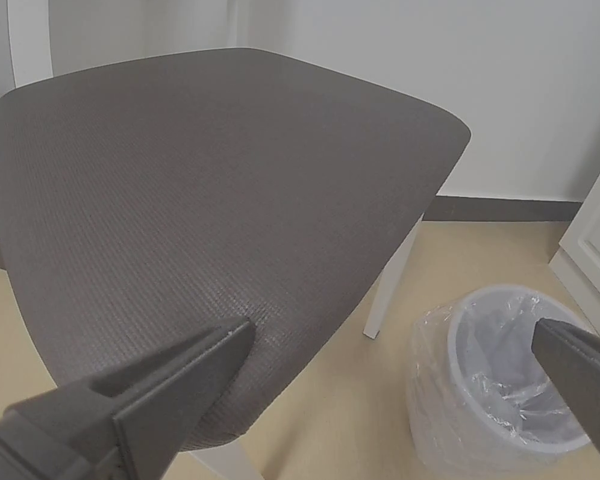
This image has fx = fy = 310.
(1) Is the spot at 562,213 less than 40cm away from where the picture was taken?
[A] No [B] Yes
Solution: [A] No
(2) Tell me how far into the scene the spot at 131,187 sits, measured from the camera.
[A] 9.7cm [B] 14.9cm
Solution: [B] 14.9cm
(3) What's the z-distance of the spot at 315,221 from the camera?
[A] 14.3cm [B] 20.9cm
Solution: [A] 14.3cm
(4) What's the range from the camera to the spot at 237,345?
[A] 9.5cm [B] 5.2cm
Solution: [A] 9.5cm
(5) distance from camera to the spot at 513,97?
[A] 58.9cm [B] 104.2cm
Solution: [A] 58.9cm
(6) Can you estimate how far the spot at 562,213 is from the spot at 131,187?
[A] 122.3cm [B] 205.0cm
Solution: [A] 122.3cm
